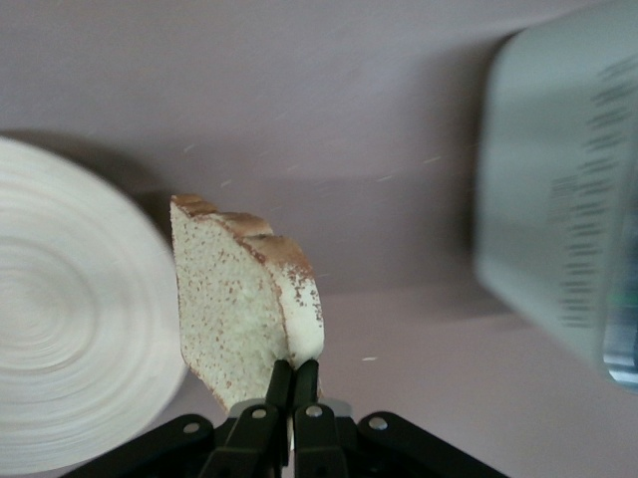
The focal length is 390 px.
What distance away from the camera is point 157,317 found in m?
0.343

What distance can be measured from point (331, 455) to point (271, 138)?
0.279 m

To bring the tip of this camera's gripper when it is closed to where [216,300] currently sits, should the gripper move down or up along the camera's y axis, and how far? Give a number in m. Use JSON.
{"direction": "up", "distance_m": 0.031}

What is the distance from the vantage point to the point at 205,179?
331mm

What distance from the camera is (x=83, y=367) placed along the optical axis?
0.361m

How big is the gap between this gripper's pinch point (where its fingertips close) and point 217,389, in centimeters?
5.8

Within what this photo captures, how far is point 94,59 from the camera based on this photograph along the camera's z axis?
0.292 m

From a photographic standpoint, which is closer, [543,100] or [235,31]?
[543,100]

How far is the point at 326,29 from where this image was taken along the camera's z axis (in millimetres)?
309

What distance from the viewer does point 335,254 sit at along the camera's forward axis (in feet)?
1.213

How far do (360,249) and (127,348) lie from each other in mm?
235

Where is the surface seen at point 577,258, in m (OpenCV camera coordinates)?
(0.168, 0.012, 0.251)

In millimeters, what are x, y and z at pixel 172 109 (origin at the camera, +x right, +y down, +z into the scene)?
(-120, -107, 311)

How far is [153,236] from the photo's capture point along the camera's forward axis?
315mm

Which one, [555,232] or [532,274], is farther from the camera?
[532,274]

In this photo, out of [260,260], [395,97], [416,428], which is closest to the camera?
[416,428]

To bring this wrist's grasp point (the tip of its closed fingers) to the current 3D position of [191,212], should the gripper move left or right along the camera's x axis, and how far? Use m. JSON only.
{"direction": "left", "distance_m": 0.056}

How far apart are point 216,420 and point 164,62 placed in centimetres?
35.3

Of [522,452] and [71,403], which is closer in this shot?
[71,403]

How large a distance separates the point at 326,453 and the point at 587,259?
0.753 ft

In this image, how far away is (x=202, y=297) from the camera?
0.196 meters

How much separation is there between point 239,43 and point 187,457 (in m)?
0.295

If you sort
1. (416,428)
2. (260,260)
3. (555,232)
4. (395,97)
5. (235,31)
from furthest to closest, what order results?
(395,97)
(235,31)
(555,232)
(260,260)
(416,428)

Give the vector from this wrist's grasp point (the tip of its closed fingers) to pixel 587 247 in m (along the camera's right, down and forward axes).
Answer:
(0.179, -0.055, 0.077)

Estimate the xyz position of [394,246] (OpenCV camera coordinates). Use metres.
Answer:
(0.071, 0.006, 0.377)

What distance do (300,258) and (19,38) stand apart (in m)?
0.290

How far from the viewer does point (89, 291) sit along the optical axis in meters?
0.335
